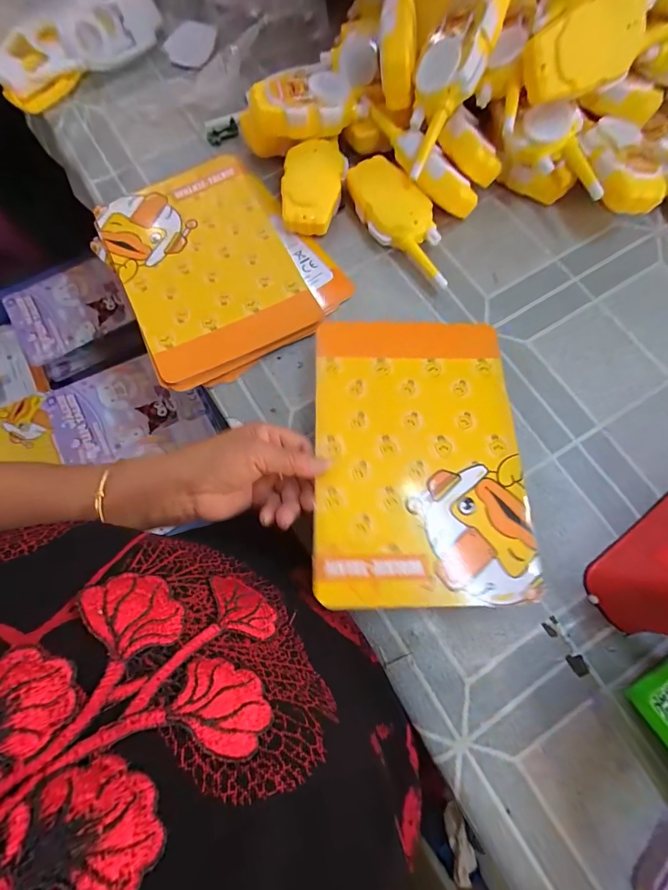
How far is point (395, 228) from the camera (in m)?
0.395
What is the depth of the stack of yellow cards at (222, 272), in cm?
41.6
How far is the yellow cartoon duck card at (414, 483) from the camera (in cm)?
32.5
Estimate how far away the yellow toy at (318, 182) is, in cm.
43.1
